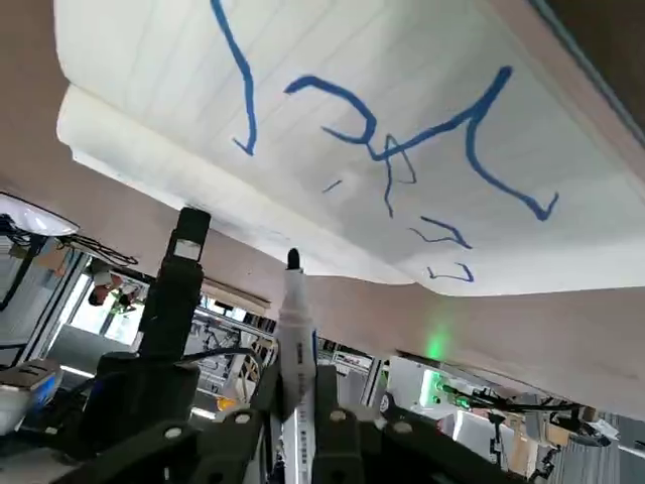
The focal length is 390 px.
<question>Find the distance between point (166, 364) and the camera. Report lengths in cm.</question>
<answer>26.3 cm</answer>
<question>Depth check: which is nearer the camera, point (323, 378) or point (385, 339)?</question>
<answer>point (323, 378)</answer>
<question>Is point (319, 135) more than 6.4 cm from where the picture was taken? Return a boolean.</question>
<answer>true</answer>
<question>I want to know how far point (602, 105) is from the camera. Report lengths in cm.</question>
<answer>8.7 cm</answer>
<question>What's the depth of point (312, 143) in this frame? Report lengths in cm.</question>
<answer>13.4 cm</answer>
<question>depth from camera for point (605, 348)
Report lengths in cm.</question>
<answer>28.1 cm</answer>
<question>What's the straight distance from point (385, 339) over to point (602, 105)? Report lengths in cm.</question>
<answer>70.8 cm</answer>
